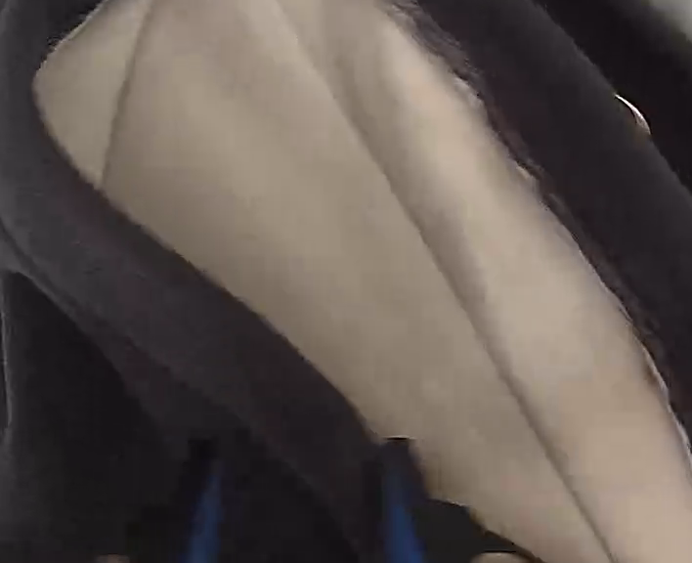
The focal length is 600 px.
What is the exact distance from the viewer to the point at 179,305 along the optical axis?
10.5cm

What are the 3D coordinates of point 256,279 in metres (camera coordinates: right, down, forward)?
(-0.018, -0.001, 0.122)

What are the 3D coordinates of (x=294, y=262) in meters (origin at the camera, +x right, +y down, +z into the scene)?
(-0.010, -0.004, 0.122)

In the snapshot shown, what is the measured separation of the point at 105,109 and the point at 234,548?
0.329 feet

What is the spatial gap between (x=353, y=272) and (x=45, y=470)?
3.35 inches

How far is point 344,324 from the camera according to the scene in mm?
120

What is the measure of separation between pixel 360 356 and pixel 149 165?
6.2 centimetres

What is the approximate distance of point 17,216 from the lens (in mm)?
105

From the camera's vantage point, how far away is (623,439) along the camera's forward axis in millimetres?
102

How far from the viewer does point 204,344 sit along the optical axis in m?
0.10

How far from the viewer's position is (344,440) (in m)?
0.10

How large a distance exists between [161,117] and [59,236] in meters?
0.04

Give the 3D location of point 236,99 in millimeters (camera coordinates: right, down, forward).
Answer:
(-23, -40, 126)

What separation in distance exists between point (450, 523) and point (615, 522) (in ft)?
0.14

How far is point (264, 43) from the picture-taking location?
0.13 m

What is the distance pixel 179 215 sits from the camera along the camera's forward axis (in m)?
0.12

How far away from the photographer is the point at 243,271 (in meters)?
0.12

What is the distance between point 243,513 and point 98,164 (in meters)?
0.08
